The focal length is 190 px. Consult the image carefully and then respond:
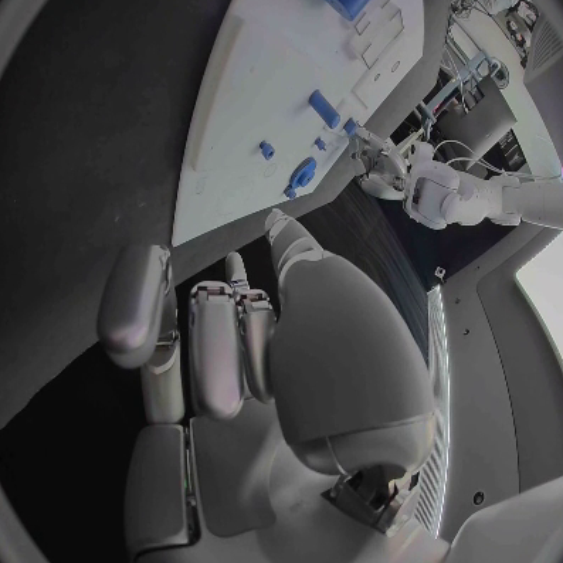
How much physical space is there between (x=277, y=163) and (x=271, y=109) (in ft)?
0.364

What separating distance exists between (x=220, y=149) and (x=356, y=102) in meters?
0.255

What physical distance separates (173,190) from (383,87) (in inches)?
14.55

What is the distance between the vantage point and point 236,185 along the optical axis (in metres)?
0.233

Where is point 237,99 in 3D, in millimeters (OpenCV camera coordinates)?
(-34, -111, 119)

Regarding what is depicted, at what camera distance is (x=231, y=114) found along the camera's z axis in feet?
0.416

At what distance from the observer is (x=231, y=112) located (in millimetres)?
126

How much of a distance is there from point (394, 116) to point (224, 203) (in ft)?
1.888

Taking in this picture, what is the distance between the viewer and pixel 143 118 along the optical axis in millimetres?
96

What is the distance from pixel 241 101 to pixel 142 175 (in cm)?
9.6

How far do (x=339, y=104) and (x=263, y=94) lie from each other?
0.558 feet

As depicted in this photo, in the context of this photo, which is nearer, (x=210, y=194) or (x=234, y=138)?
(x=234, y=138)

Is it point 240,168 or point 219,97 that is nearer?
point 219,97

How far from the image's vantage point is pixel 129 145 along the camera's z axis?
101mm

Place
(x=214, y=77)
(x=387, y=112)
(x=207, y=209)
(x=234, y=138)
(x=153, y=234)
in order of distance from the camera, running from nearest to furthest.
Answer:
(x=214, y=77) < (x=234, y=138) < (x=153, y=234) < (x=207, y=209) < (x=387, y=112)

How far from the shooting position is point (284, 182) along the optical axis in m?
0.328

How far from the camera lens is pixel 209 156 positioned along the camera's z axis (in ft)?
0.480

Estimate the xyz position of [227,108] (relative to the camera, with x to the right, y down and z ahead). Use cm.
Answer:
(-4.2, -10.5, 12.0)

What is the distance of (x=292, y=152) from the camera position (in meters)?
0.264

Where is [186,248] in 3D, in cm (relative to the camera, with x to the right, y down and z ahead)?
(-14.4, -3.9, 26.8)

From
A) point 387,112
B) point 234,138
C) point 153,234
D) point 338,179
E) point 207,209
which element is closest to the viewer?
point 234,138

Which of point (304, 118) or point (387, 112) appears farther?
point (387, 112)

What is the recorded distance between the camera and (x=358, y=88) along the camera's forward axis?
21.5cm
